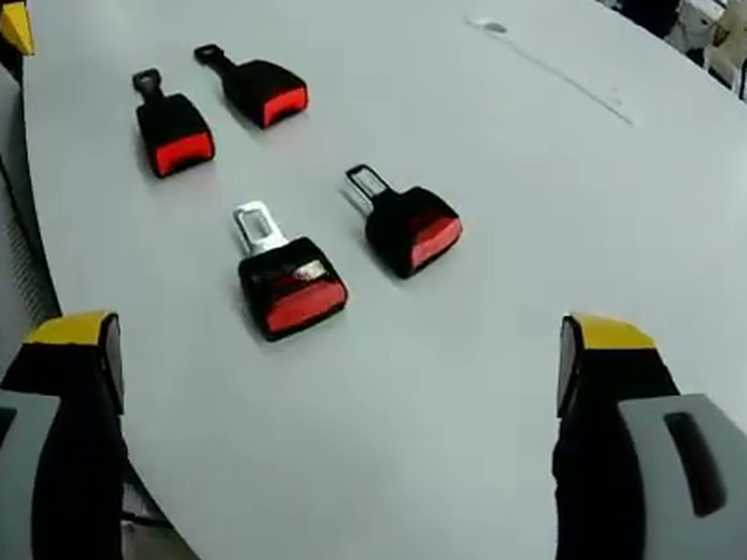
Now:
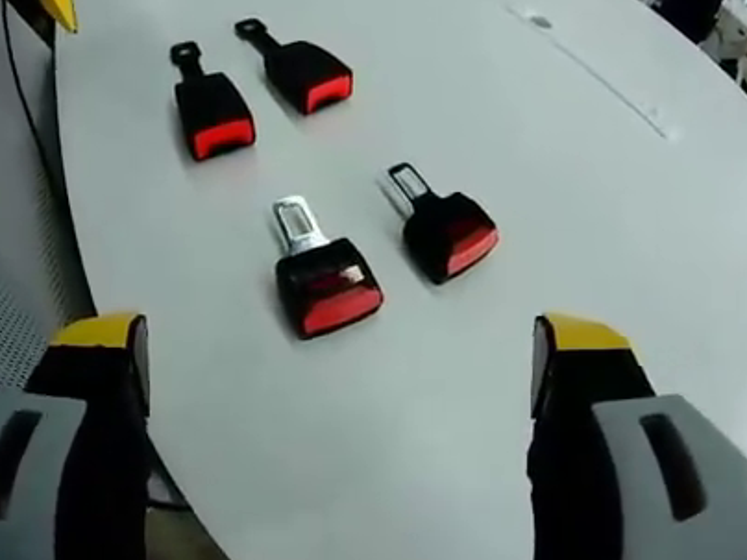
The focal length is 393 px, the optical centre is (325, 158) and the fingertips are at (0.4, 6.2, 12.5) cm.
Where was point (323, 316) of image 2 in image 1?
[286, 313]
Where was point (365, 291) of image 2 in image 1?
[327, 285]
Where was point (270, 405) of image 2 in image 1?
[242, 407]
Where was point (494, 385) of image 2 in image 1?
[472, 375]
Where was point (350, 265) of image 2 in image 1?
[310, 261]
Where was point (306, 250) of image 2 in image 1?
[266, 251]
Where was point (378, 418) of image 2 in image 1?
[352, 414]
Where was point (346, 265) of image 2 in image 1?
[307, 261]
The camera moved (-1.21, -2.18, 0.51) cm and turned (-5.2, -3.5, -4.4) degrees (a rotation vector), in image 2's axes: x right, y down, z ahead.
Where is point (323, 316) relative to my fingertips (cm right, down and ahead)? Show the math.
Match in image 1: (286, 313)
Lens distortion: small
Corrected for the turn = (286, 313) rotated by (5.2, 3.5, 4.4) degrees = (301, 270)
Shift in y = 270 − 316 = -46 px
Pixels from centre = 270 − 158 = 112 px
Depth = (focal length × move down − pixels from centre × move ahead) ÷ shift = (393 × (-2.18) − 112 × 0.51) ÷ (-46) = (-856.74 − 57.12) ÷ (-46) = -913.86 ÷ (-46) = 19.9 cm
Right of the camera ≈ -0.1 cm
Down from the camera ≈ 8.5 cm
From the fingertips = (right, down, depth) − fingertips = (-0.1, 8.5, 19.9) − (0.4, 6.2, 12.5) = (-0.5, 2.3, 7.4) cm
If I closed now, would that point be between the fingertips? no
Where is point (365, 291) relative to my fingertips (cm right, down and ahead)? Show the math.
Match in image 1: (327, 285)
Lens distortion: small
Corrected for the turn = (327, 285) rotated by (5.2, 3.5, 4.4) degrees = (343, 247)
Shift in y = 247 − 291 = -44 px
Pixels from centre = 247 − 158 = 89 px
Depth = (focal length × move down − pixels from centre × move ahead) ÷ shift = (393 × (-2.18) − 89 × 0.51) ÷ (-44) = (-856.74 − 45.39) ÷ (-44) = -902.13 ÷ (-44) = 20.5 cm
Right of the camera ≈ 2.2 cm
Down from the camera ≈ 7.2 cm
From the fingertips = (right, down, depth) − fingertips = (2.2, 7.2, 20.5) − (0.4, 6.2, 12.5) = (1.8, 1.0, 8.0) cm
If I closed now, would that point be between the fingertips? no
